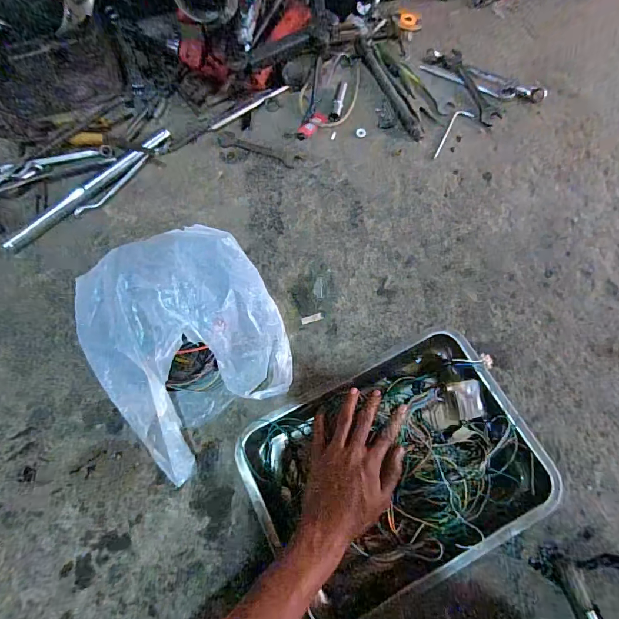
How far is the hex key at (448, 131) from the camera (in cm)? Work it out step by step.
Edge pixels: (474, 114), (432, 158)
Physical span across the line of sight: about 11.1 cm
Span in the image = sqrt((474 - 432)^2 + (158 - 114)^2) = 61 px
Focal length: about 390 px
Distance from the camera = focal length * physical span / span in the image = 390 * 11.1 / 61 = 71.0 cm
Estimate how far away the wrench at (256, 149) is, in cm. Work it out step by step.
Edge pixels: (218, 135), (300, 160)
Physical span across the line of sight: about 15.5 cm
Span in the image = sqrt((300 - 218)^2 + (160 - 135)^2) = 86 px
Distance from the camera = focal length * physical span / span in the image = 390 * 15.5 / 86 = 70.3 cm
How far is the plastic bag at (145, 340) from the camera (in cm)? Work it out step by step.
Edge pixels: (198, 225), (176, 485)
Physical span across the line of sight: about 37.0 cm
Span in the image = sqrt((198 - 176)^2 + (485 - 225)^2) = 261 px
Distance from the camera = focal length * physical span / span in the image = 390 * 37.0 / 261 = 55.3 cm
